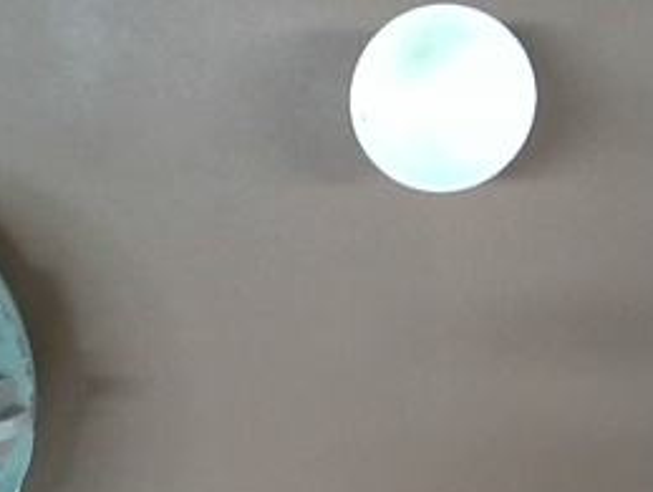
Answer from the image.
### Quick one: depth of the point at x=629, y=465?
0.512 m.

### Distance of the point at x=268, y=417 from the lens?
0.534 m.

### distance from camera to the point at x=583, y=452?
0.514 m.

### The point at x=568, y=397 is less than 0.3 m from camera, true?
No.

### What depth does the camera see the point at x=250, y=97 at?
0.508 m.

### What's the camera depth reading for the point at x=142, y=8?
0.508 m.

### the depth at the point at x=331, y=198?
0.511 m.

